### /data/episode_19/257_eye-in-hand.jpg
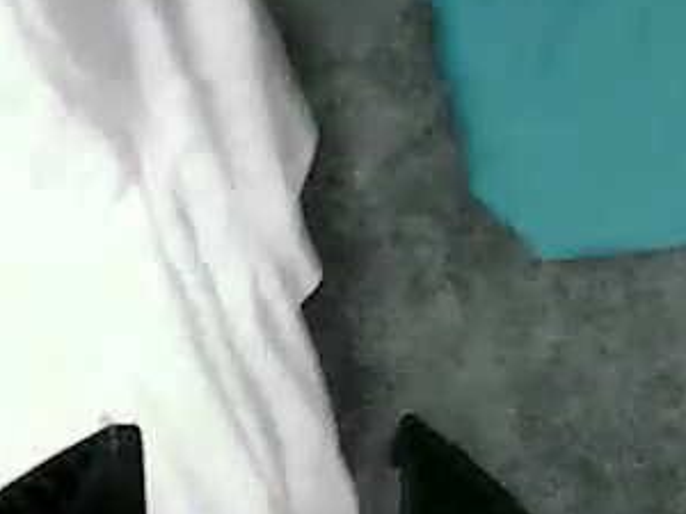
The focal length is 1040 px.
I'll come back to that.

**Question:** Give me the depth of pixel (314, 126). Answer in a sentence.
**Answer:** It's about 22.2 cm away.

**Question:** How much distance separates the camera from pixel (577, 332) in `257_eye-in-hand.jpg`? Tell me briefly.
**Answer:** Roughly 24.5 cm from the viewpoint.

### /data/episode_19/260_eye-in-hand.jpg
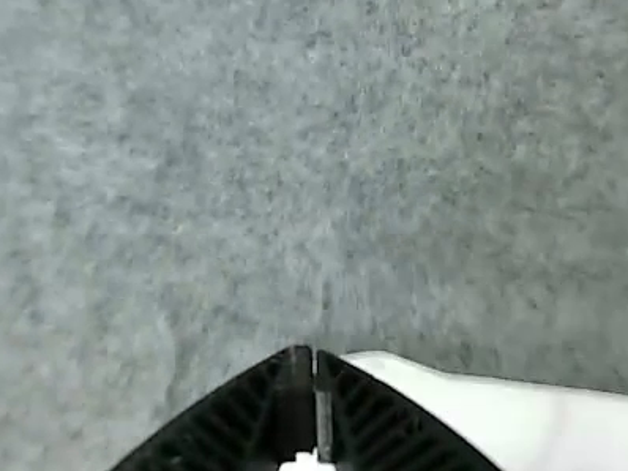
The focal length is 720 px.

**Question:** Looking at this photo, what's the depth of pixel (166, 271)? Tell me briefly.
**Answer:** 17.3 cm, roughly.

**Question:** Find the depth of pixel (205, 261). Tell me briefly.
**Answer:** Close to 17.3 cm.

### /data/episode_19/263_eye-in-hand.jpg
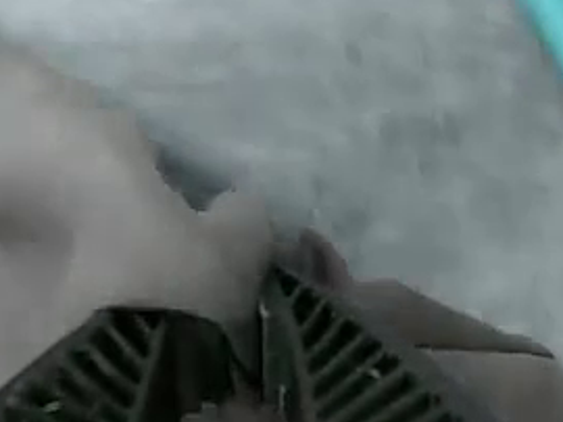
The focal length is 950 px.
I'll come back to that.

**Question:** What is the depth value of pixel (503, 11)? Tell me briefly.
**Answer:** Depth: 38.2 cm.

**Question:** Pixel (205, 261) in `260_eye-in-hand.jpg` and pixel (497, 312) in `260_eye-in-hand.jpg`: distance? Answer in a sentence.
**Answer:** It's about 7.4 cm.

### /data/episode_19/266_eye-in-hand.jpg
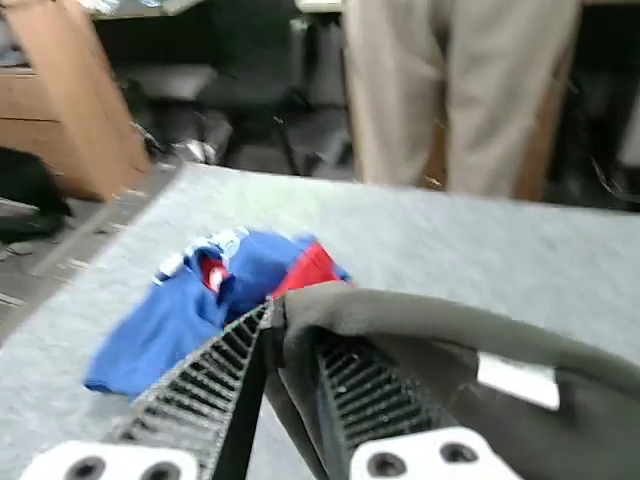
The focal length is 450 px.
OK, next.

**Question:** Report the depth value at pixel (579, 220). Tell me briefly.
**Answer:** 52.2 cm.

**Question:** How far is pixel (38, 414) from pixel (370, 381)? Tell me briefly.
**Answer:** approx 50.8 cm

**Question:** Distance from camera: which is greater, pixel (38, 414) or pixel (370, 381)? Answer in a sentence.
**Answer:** Pixel (38, 414), it's more distant.

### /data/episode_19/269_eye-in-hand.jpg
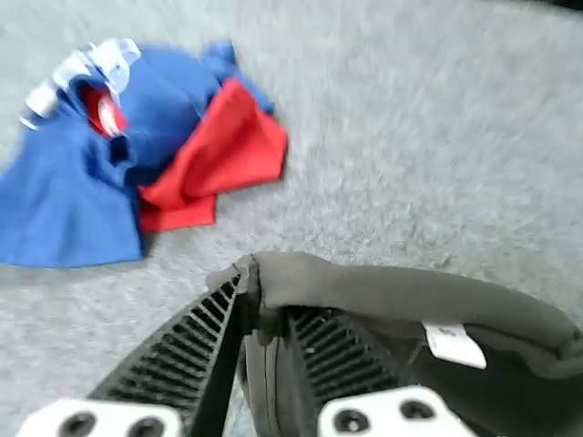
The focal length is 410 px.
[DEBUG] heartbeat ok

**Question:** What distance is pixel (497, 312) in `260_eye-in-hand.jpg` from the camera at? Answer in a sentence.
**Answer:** It's about 17.9 cm away.

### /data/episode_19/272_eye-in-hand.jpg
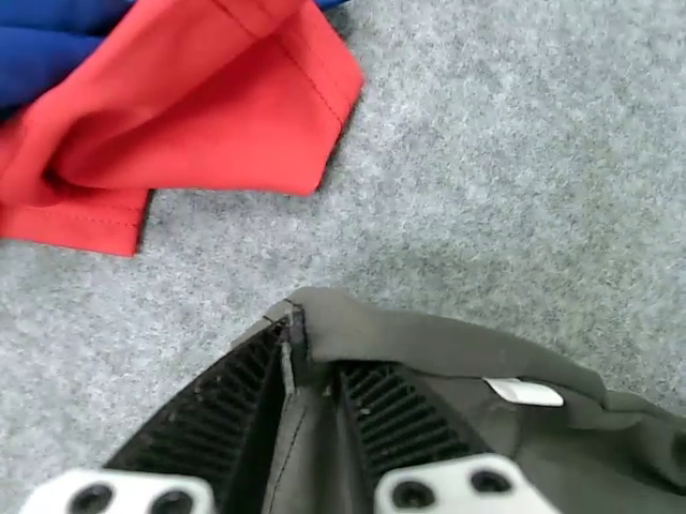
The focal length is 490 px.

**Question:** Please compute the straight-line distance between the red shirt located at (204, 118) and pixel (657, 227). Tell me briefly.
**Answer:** Somewhere around 17.6 cm.

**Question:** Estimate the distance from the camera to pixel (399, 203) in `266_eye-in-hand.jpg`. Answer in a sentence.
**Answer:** Its depth is about 62.2 cm.

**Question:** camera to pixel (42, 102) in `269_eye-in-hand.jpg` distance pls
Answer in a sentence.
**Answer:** Its depth is about 43.2 cm.

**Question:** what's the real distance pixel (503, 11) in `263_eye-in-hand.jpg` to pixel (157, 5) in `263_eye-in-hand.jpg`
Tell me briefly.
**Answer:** About 14.3 cm apart.

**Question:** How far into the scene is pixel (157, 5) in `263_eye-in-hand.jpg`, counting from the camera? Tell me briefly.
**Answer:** Somewhere near 39.2 cm.

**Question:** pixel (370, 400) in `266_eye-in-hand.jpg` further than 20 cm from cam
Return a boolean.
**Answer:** false

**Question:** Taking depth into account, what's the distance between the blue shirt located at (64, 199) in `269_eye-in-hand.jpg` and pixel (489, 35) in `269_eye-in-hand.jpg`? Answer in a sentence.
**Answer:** They're about 44.2 cm apart.

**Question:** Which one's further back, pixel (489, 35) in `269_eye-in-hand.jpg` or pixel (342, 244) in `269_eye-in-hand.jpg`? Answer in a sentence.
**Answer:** Pixel (489, 35) in `269_eye-in-hand.jpg` sits farther back.

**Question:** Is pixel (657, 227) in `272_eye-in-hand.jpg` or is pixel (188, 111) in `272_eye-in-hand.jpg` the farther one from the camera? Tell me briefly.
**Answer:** Pixel (657, 227) in `272_eye-in-hand.jpg`, I'd say.

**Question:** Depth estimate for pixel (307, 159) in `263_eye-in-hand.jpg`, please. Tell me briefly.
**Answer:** 37.1 cm from the camera.

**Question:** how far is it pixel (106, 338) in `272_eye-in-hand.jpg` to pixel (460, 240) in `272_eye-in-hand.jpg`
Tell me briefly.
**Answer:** Around 13.7 cm.

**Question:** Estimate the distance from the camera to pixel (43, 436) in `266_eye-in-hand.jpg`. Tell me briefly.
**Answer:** 45.6 cm, roughly.

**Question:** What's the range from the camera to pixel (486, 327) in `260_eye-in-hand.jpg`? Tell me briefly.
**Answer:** Depth: 18.0 cm.

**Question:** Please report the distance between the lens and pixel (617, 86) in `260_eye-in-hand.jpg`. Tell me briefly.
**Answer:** Roughly 17.5 cm from the viewpoint.

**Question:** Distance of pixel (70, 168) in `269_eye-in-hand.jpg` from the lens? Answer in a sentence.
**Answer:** It's about 40.3 cm away.

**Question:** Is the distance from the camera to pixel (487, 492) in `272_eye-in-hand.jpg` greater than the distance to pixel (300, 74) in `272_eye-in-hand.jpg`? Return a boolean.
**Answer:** false

